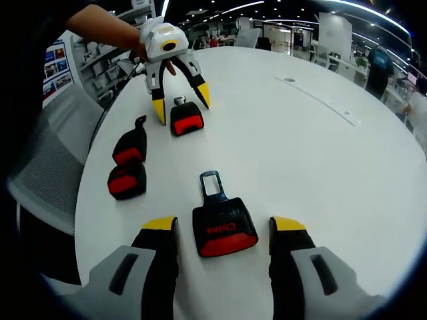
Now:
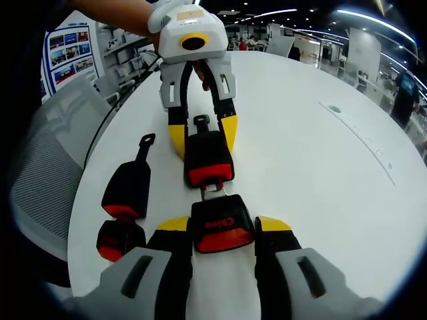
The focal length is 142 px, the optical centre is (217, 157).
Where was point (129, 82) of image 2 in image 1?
[107, 93]
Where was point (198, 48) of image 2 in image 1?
[172, 49]
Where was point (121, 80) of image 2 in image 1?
[99, 92]
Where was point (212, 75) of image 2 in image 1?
[183, 64]
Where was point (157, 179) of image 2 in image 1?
[151, 138]
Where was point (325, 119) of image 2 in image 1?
[278, 87]
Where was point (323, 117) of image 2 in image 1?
[276, 86]
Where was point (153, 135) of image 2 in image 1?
[144, 116]
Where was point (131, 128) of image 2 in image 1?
[125, 118]
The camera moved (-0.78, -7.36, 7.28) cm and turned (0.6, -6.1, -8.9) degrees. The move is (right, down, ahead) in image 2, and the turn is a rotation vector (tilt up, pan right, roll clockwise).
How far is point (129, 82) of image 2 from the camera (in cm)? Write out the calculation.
In image 1: (107, 93)
Lens distortion: too large to triangulate
Depth: about 169.6 cm
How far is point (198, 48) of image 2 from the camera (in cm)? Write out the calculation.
In image 1: (172, 49)
Lens distortion: too large to triangulate
Depth: about 11.9 cm
